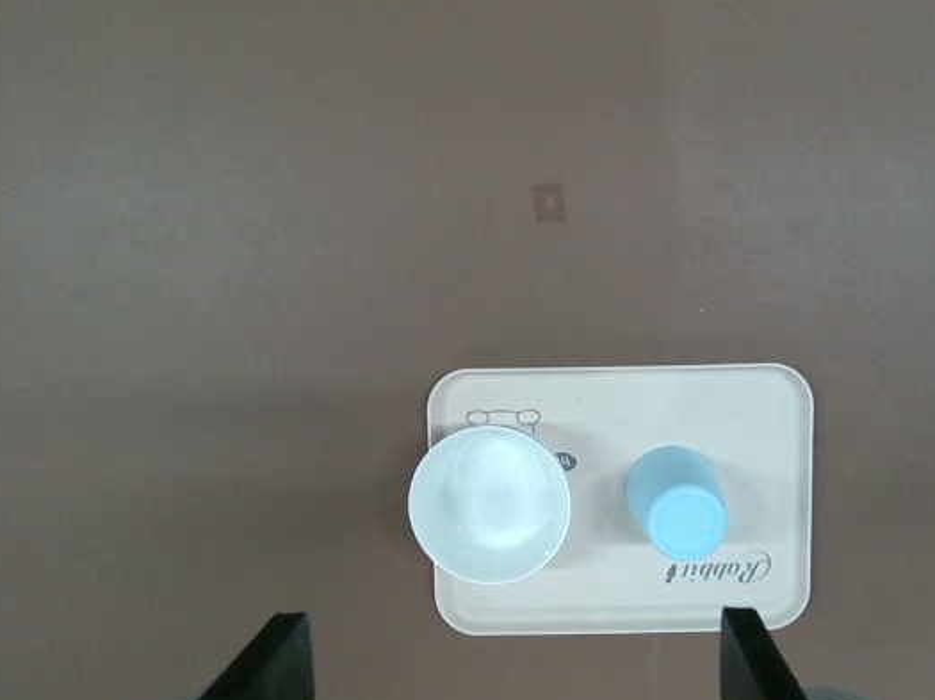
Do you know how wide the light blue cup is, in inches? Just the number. 2.5
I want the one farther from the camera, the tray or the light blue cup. tray
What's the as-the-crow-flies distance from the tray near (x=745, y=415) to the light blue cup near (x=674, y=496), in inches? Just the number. 4.5
